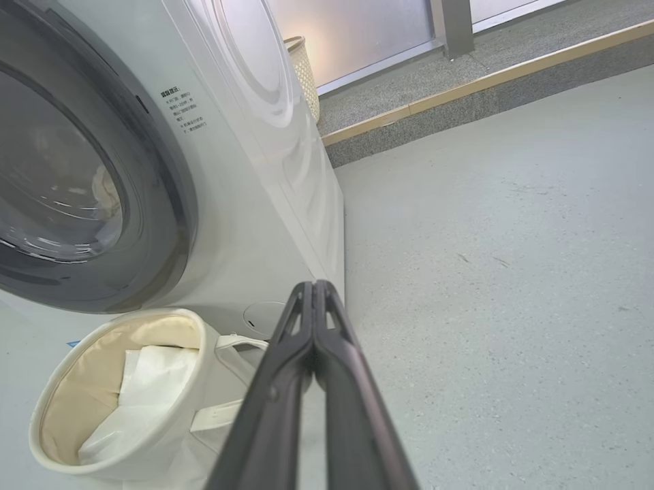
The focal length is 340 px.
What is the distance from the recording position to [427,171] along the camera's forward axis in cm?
97.9

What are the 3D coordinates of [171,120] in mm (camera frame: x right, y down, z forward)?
(-181, -144, 377)

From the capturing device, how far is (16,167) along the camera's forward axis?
0.502 meters

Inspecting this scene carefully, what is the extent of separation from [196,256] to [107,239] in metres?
0.157

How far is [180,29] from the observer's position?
32.5cm

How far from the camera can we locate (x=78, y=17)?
310 millimetres

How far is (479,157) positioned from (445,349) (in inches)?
23.68

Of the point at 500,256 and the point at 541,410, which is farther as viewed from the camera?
the point at 500,256

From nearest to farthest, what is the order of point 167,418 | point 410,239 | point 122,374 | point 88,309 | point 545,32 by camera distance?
1. point 167,418
2. point 88,309
3. point 122,374
4. point 410,239
5. point 545,32

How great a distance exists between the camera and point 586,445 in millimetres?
414

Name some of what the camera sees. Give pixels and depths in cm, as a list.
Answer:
- printed label (182,109): 36.8 cm
- basket (199,388): 44.1 cm
- washing machine door (16,176): 51.5 cm

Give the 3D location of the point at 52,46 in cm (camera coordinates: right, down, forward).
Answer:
(-26.6, -19.2, 30.0)

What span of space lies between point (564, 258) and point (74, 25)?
0.799m

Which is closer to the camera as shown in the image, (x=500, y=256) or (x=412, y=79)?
(x=500, y=256)

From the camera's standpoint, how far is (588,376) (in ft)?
1.541

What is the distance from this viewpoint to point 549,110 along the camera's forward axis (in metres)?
0.984

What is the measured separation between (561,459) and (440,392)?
0.164 meters

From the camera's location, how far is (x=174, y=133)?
1.265 ft
